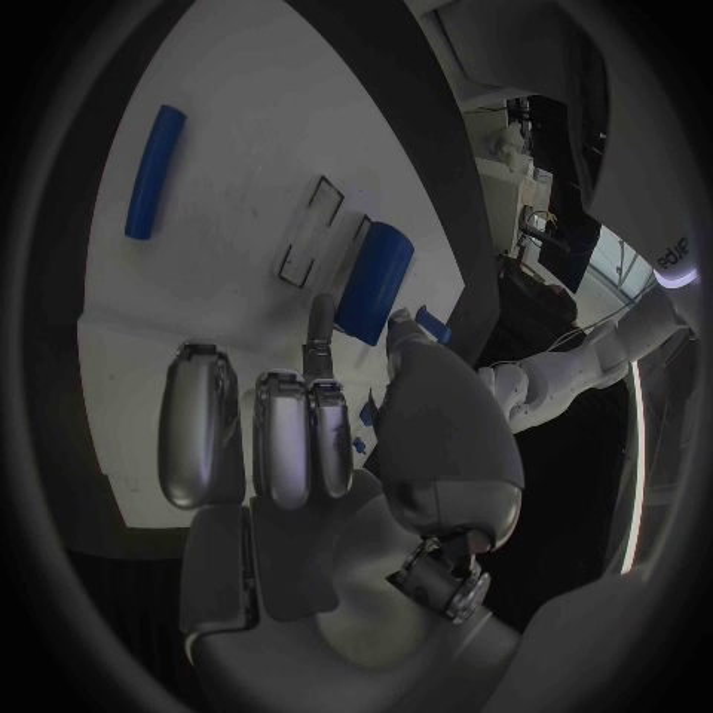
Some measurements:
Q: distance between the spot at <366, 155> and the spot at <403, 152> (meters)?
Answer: 0.04 meters
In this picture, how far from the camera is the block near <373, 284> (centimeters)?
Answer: 12 centimeters
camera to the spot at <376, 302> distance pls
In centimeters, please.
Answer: 12 centimeters
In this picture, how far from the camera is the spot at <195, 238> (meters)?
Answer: 0.08 meters
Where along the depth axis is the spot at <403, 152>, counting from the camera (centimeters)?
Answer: 13 centimeters
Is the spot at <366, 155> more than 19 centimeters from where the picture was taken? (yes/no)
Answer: no
